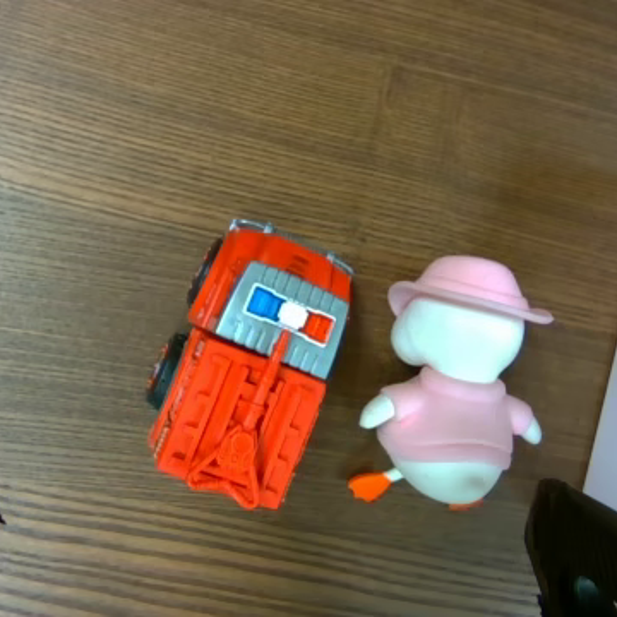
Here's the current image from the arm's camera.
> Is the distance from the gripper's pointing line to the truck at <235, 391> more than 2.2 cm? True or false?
True
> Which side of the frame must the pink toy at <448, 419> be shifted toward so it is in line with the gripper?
Left
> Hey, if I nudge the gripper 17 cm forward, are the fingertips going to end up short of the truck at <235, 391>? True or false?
False
